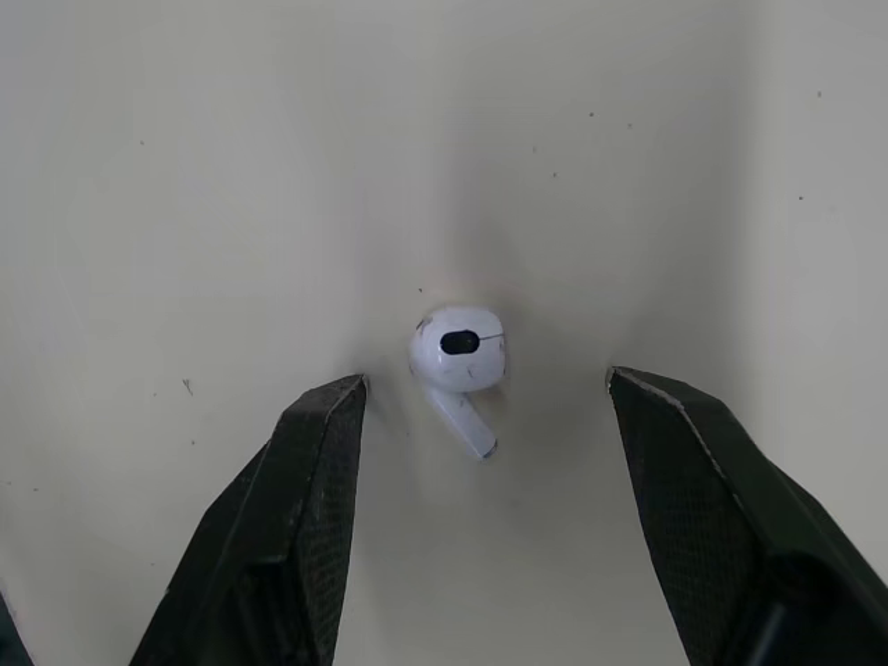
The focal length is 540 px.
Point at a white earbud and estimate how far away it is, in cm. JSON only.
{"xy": [458, 347], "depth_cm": 9.5}
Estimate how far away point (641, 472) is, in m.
0.086
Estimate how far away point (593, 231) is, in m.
0.102
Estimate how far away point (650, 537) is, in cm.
8.4
